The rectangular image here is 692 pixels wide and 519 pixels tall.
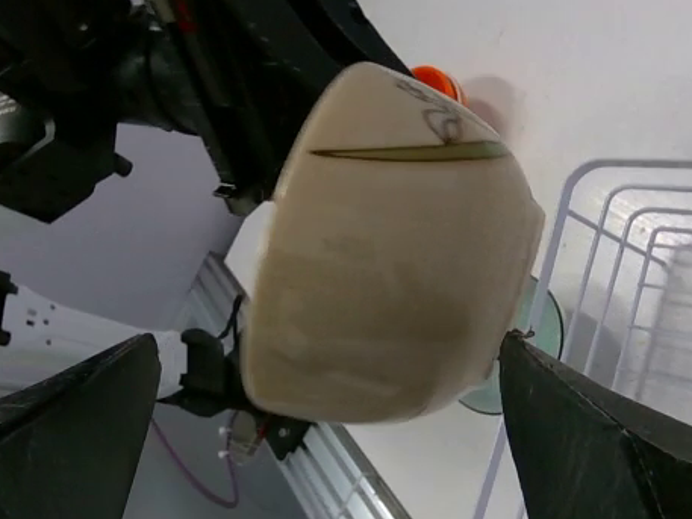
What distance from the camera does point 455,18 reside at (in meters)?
0.672

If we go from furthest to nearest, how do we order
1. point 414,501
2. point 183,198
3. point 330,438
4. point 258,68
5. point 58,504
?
point 183,198, point 330,438, point 414,501, point 258,68, point 58,504

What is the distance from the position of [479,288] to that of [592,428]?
0.060 m

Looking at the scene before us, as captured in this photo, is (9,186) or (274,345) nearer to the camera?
(274,345)

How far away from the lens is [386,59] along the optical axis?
0.218m

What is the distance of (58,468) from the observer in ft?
0.322

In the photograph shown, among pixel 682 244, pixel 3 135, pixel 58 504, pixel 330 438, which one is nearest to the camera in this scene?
pixel 58 504

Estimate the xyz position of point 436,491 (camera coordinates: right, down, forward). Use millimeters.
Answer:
(81, 208, 527)

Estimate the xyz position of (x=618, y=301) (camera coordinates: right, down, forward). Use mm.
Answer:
(207, 32, 449)

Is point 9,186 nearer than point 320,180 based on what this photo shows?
No

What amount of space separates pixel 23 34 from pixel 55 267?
68.7 centimetres

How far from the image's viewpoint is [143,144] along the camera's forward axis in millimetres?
828

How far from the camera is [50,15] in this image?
23.6 centimetres

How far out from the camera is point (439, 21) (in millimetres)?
690

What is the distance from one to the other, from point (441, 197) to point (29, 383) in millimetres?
526

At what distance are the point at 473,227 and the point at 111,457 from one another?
0.096 metres

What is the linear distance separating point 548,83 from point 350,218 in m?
0.478

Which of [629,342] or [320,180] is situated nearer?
[320,180]

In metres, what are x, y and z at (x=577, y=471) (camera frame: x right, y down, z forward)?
(0.039, 0.035, 0.098)

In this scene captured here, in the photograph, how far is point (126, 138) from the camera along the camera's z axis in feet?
2.672

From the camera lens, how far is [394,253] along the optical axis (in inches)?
5.48

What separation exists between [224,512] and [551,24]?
67.8 cm

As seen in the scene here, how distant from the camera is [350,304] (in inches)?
5.47
